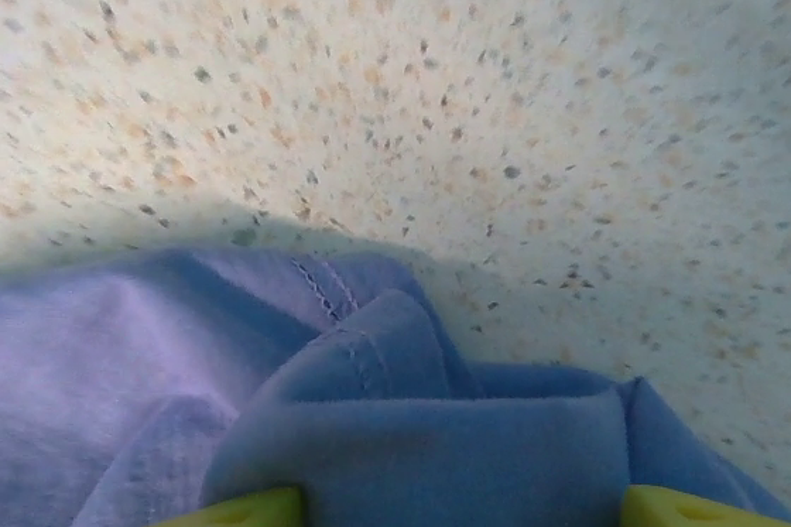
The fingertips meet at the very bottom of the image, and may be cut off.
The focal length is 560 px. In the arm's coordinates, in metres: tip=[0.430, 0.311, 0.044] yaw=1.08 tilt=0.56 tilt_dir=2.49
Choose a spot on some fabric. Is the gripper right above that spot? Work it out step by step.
Fabric: pixel (177, 380)
Going straight down, the gripper lands at: (462, 513)
Gap right in the picture ~ -0.057 m
Gap up in the picture ~ 0.023 m
Picture right, in the arm's axes = (cos(yaw), sin(yaw)) = (cos(1.08), sin(1.08)) = (0.471, 0.882)
Picture up, in the arm's axes = (-sin(yaw), cos(yaw)) = (-0.882, 0.471)
Move = gap right * picture right + gap up * picture up = -0.057 * (0.471, 0.882) + 0.023 * (-0.882, 0.471) = (-0.047, -0.039) m
New position = tip + move = (0.430, 0.311) + (-0.047, -0.039) = (0.383, 0.272) m
Length of the move = sqrt((-0.047)**2 + (-0.039)**2) = 0.061 m
Lined up (within 0.02 m)? 0.061 >= 0.02, so no
